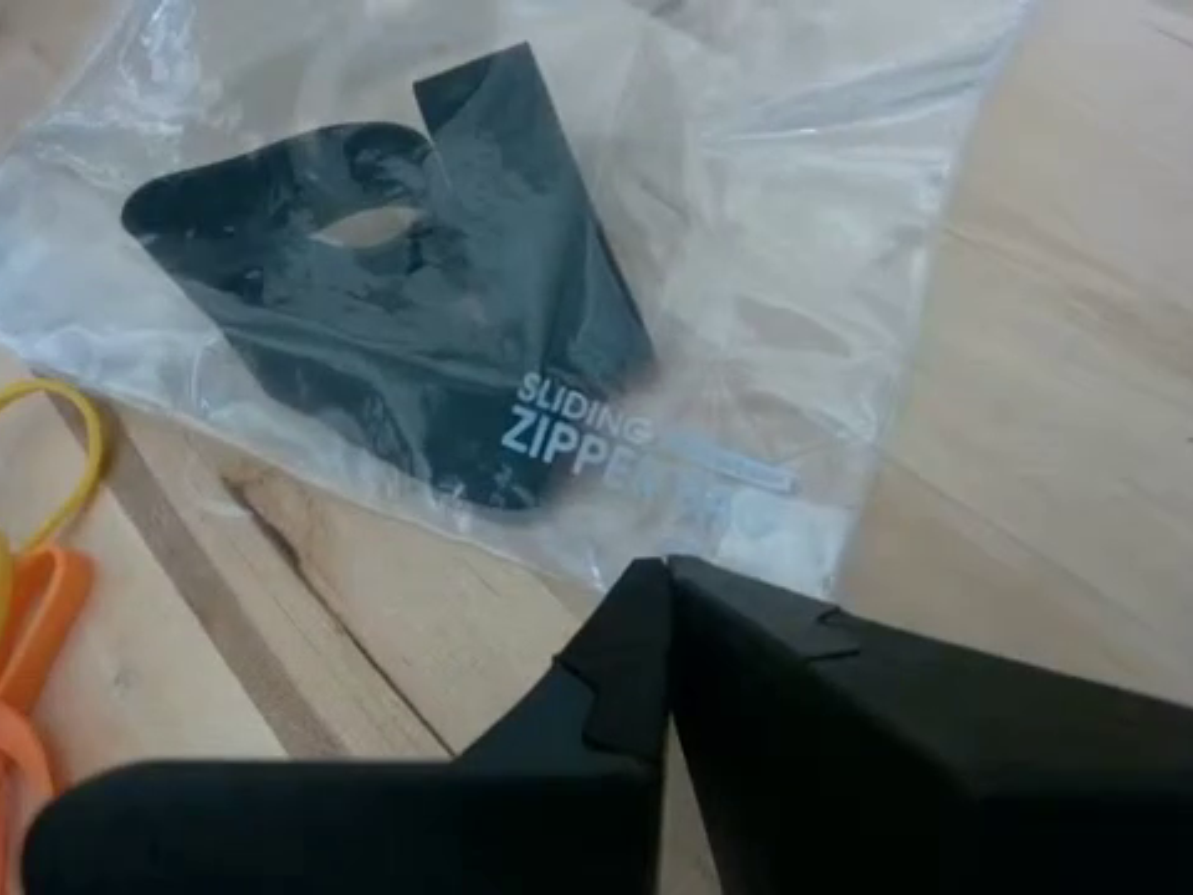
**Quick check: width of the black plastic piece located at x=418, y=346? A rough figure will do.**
64 millimeters

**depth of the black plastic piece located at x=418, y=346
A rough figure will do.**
131 millimeters

